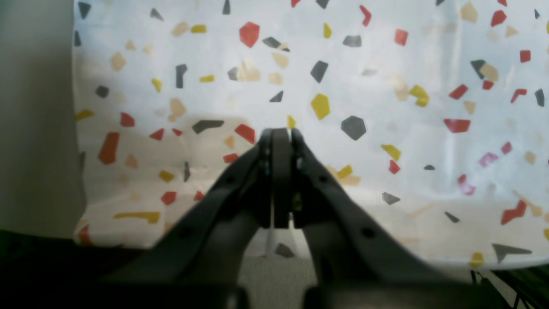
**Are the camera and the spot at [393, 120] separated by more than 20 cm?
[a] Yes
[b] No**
[b]

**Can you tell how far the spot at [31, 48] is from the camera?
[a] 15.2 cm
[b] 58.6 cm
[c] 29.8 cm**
[a]

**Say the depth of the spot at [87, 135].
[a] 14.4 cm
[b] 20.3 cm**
[a]

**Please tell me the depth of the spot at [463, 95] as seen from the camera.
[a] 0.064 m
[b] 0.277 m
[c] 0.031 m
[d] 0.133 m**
[d]

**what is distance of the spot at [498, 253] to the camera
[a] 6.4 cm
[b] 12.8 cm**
[b]

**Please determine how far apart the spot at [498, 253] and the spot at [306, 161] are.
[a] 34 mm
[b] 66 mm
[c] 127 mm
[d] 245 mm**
[c]

